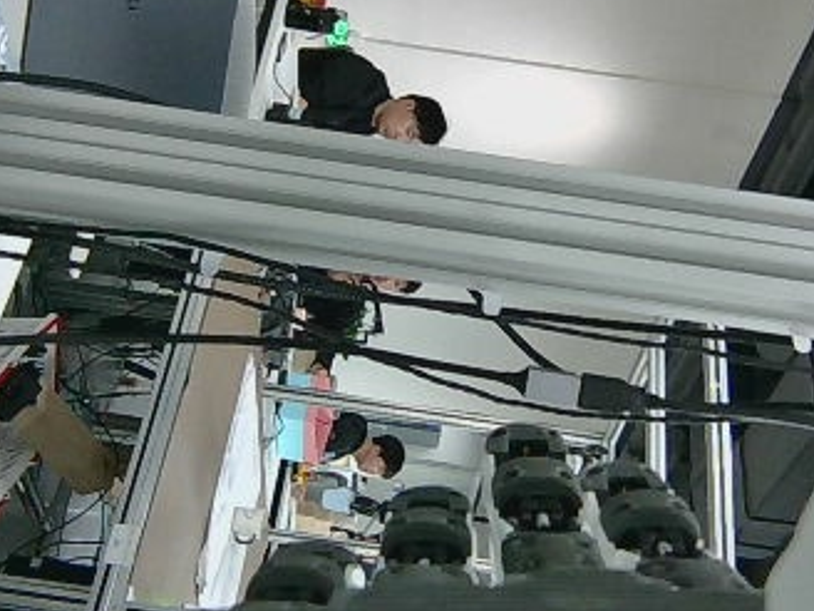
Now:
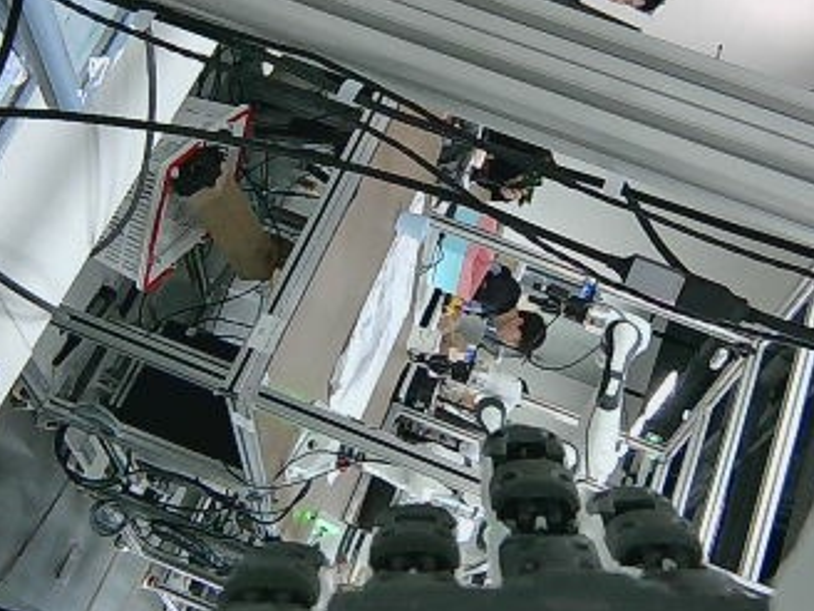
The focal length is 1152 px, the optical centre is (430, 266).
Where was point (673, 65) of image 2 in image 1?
[526, 179]
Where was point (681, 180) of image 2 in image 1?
[559, 286]
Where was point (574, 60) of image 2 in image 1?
[428, 191]
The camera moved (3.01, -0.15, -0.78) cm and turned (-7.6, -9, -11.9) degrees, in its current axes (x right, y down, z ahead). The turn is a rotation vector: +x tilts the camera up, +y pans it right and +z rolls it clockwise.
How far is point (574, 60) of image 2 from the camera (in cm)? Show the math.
Same point in image 1: (428, 191)
Lens distortion: small
Without the rotation = (428, 191) rotated by (7.6, 9, 11.9) degrees = (643, 54)
Parallax in x = 643 - 574 = 69 px
Pixels from centre = 643 - 430 = 213 px
Depth = (focal length * move right - pixels from centre * move ahead) / parallax = (1152 * 3.01 - 213 * (-0.78)) / 69 = (3467.52 - (-166.14)) / 69 = 3633.66 / 69 = 52.7 cm
